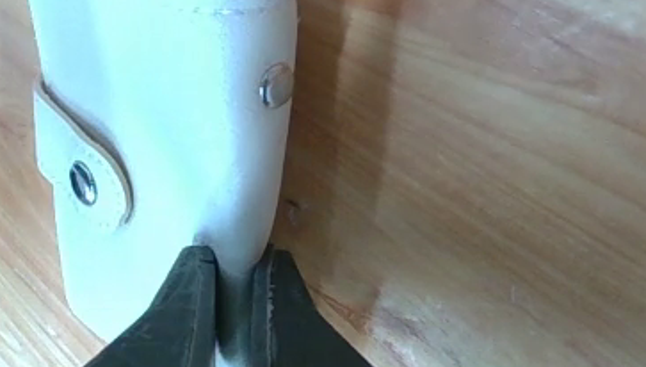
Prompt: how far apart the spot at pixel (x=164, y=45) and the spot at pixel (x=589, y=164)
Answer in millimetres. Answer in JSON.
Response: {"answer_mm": 69}

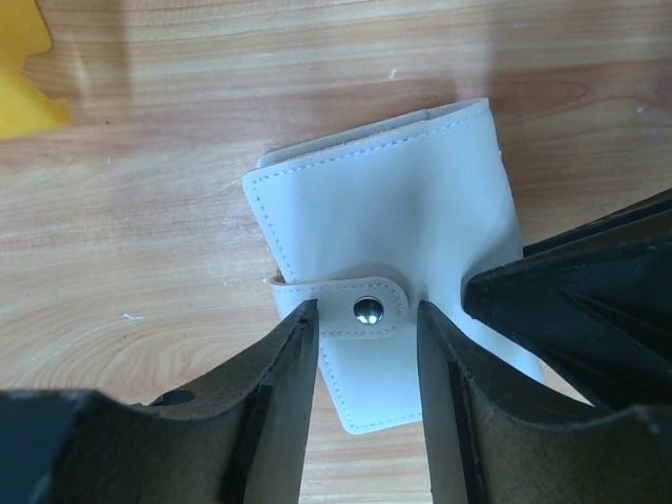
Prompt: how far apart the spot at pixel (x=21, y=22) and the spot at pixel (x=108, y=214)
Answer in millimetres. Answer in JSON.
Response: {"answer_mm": 60}

